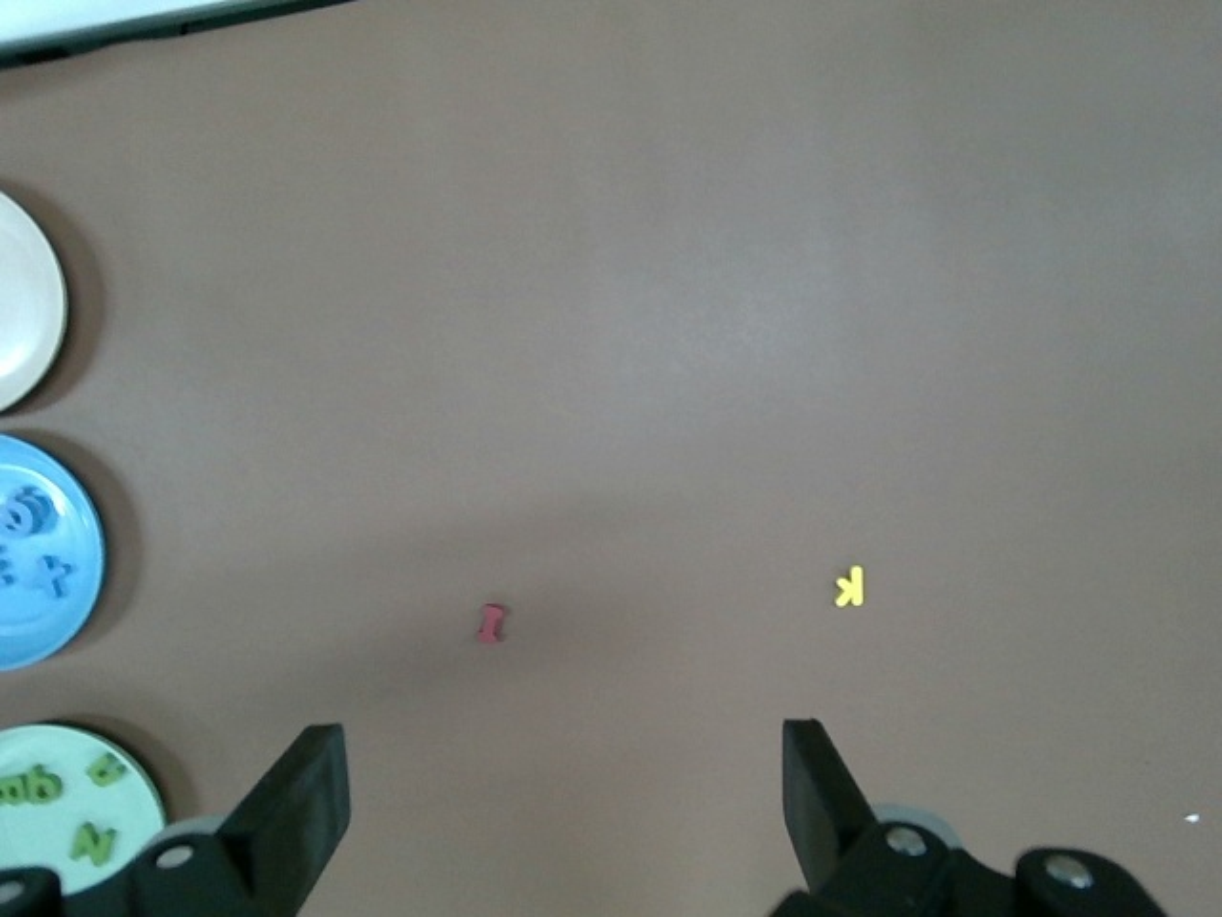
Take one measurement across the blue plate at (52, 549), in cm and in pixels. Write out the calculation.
Actual size ≈ 16.3 cm
Opposite edges: (52, 459), (52, 652)
Size in pixels = 652 - 459 = 193 px
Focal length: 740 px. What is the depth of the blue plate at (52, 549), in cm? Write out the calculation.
Depth = focal length · actual size / size in pixels = 740 · 16.3 / 193 = 62.5 cm
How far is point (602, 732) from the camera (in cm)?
63.6
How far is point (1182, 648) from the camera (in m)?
0.620
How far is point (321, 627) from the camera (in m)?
0.633
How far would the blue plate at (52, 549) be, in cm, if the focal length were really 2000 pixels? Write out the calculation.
Depth = focal length · actual size / size in pixels = 2000 · 16.3 / 193 = 168.9 cm
